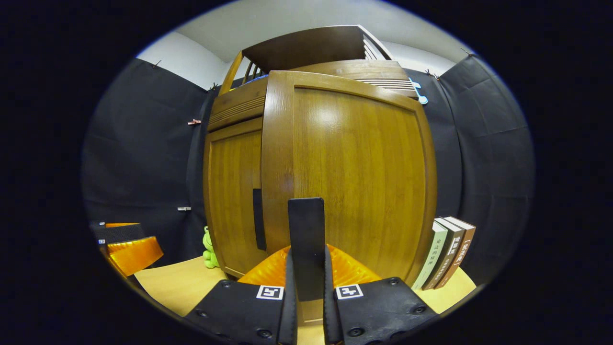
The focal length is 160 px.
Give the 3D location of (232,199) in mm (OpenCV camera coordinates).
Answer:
(-188, 65, 346)

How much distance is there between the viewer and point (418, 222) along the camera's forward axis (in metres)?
0.197

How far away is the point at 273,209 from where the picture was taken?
0.492 feet

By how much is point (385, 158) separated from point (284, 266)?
182 mm

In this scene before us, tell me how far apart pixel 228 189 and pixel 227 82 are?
0.467m

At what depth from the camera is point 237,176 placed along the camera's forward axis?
1.122 ft

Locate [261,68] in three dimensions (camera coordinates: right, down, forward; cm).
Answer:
(-26.7, -70.8, 65.0)

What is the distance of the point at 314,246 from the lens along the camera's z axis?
0.367ft

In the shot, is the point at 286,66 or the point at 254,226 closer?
the point at 254,226

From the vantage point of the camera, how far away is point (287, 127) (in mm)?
159

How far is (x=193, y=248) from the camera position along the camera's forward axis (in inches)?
28.85

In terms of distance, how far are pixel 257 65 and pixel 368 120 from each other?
846 mm

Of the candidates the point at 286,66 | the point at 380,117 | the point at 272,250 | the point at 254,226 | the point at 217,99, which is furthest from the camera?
the point at 286,66

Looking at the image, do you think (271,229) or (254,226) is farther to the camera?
(254,226)

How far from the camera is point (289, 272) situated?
85 millimetres

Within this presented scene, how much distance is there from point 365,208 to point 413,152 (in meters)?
0.129

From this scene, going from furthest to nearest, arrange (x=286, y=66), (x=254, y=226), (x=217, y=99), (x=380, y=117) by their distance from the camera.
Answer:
1. (x=286, y=66)
2. (x=217, y=99)
3. (x=254, y=226)
4. (x=380, y=117)

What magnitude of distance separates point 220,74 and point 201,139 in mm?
849

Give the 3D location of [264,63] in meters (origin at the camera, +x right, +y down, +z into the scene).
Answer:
(-0.238, -0.708, 0.611)

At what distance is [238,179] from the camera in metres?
0.342

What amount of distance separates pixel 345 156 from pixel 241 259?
1.321ft

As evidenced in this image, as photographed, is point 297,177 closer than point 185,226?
Yes

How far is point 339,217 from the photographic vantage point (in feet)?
0.549
